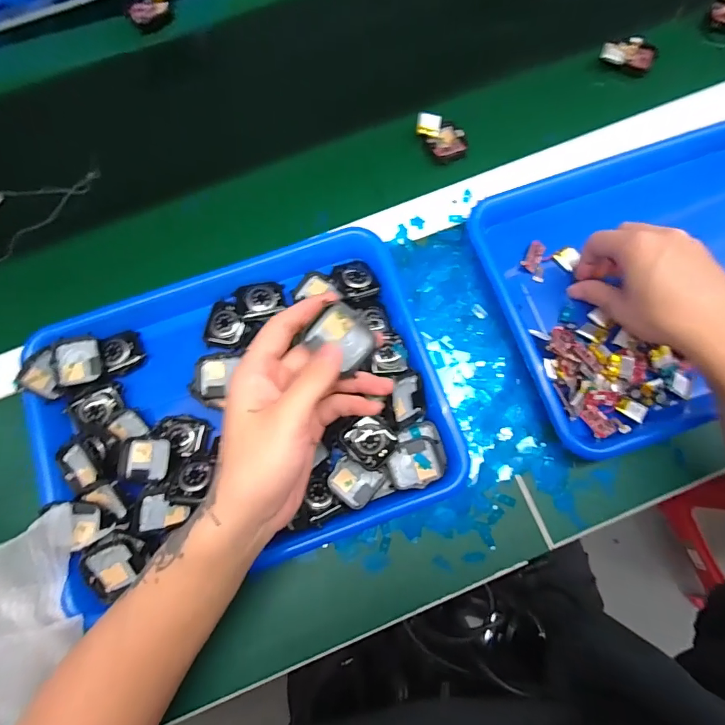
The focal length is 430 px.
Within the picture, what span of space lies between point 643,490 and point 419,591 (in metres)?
0.204

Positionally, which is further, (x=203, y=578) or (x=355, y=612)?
(x=355, y=612)

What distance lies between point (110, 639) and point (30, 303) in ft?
1.143

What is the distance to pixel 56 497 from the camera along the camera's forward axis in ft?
1.146

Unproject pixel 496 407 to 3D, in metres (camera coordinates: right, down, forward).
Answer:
(0.119, 0.040, 0.383)

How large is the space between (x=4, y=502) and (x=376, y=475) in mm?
356

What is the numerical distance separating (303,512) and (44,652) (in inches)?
8.08

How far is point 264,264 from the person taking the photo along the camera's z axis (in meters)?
0.395

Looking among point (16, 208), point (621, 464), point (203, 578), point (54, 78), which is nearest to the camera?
point (203, 578)

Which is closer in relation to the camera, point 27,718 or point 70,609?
point 27,718

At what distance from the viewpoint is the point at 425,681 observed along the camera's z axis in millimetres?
362

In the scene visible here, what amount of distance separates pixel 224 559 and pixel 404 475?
0.157 m

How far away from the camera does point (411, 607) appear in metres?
0.350

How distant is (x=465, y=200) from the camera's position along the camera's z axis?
16.84 inches

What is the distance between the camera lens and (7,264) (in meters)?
0.423

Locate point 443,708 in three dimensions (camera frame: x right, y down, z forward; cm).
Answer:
(6.3, 26.6, 33.1)

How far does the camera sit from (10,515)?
41.1 cm

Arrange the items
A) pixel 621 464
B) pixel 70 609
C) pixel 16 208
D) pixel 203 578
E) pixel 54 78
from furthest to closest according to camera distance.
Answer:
pixel 54 78 → pixel 16 208 → pixel 621 464 → pixel 70 609 → pixel 203 578

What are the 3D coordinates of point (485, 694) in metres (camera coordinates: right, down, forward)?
(0.098, 0.264, 0.342)

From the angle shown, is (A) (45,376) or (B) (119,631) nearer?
(B) (119,631)

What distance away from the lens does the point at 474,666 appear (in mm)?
371

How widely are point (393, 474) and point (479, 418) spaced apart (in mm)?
94

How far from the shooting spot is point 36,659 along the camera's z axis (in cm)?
30.6
